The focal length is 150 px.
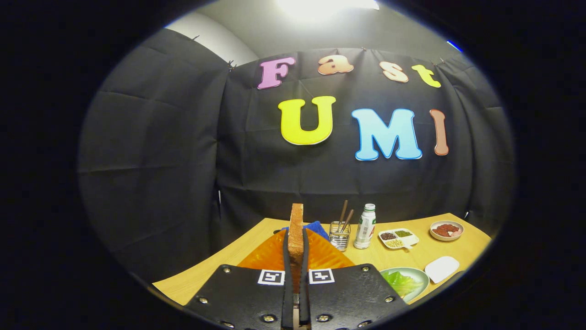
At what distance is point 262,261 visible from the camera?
0.270 ft

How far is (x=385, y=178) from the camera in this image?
65.2 cm

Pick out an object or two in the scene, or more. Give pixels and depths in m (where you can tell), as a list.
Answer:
- white block (442, 269)
- blue cloth (316, 228): 0.528 m
- small bottle (365, 227): 0.447 m
- pale green plate (418, 272)
- orange tray (270, 256)

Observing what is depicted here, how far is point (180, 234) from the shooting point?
588 millimetres

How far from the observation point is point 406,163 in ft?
2.022

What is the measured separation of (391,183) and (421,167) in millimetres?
218

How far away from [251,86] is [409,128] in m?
1.044

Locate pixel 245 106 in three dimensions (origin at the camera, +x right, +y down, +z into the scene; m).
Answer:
(-0.346, -0.489, 0.869)

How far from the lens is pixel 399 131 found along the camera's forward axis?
0.617 m

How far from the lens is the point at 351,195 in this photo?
0.698m

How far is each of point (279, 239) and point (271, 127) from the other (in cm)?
79.4

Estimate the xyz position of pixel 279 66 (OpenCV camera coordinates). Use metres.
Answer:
(-0.135, -0.865, 0.823)

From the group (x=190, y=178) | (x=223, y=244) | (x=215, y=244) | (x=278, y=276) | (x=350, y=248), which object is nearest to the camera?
(x=278, y=276)

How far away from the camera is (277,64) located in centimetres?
82.4

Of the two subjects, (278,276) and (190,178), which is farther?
(190,178)

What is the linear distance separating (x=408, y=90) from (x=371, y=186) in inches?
28.40

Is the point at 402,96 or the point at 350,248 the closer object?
the point at 350,248

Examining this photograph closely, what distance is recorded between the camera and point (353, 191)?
696mm
